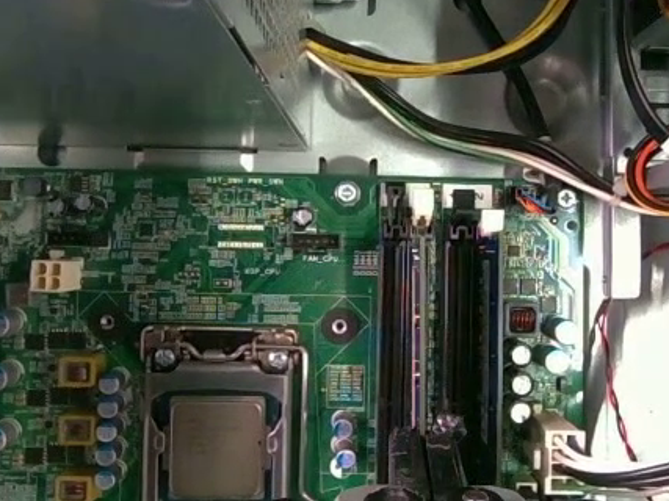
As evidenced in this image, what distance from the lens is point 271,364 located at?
0.205 metres

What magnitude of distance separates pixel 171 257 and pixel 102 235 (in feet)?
0.076

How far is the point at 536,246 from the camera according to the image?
20.2cm

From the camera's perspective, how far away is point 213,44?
0.097 metres

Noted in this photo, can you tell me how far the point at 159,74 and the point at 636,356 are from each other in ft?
0.607

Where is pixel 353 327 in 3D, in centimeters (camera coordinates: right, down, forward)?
(0.6, 2.5, 20.5)

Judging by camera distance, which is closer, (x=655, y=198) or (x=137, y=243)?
(x=655, y=198)

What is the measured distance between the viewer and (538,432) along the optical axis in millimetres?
186

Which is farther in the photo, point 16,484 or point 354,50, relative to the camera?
point 16,484

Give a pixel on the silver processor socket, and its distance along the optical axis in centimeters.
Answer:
(216, 429), 20.2 centimeters

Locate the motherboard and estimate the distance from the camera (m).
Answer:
(245,235), 0.207 m

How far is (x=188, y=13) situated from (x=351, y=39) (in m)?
0.140

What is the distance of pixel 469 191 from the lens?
0.195m

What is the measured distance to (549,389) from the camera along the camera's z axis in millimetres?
195

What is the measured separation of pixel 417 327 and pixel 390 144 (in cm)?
6.3

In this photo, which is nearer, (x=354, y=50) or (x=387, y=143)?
(x=354, y=50)

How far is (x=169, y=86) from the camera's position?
12.6 centimetres

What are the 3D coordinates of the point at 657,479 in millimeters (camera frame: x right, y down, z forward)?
(84, 60, 157)

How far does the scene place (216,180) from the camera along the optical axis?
20.7 centimetres
